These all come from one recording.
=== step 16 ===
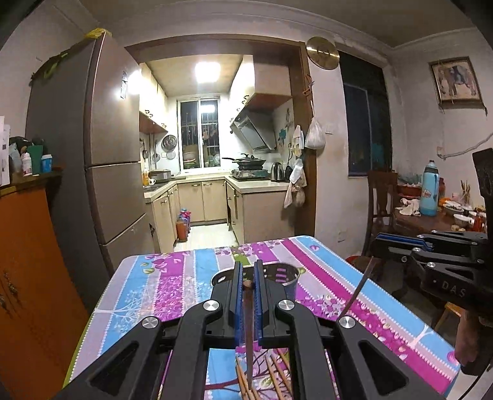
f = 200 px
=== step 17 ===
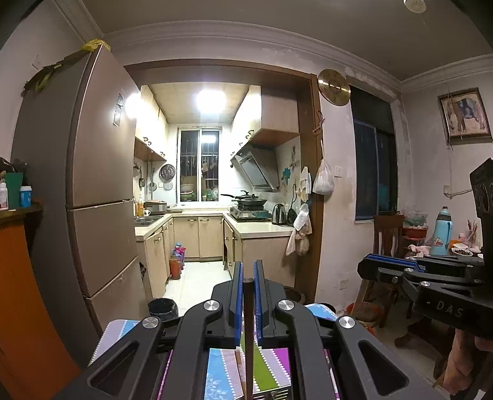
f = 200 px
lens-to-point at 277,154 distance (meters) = 2.3
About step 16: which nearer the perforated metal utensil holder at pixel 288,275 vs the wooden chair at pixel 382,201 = perforated metal utensil holder
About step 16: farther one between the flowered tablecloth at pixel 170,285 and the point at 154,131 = point at 154,131
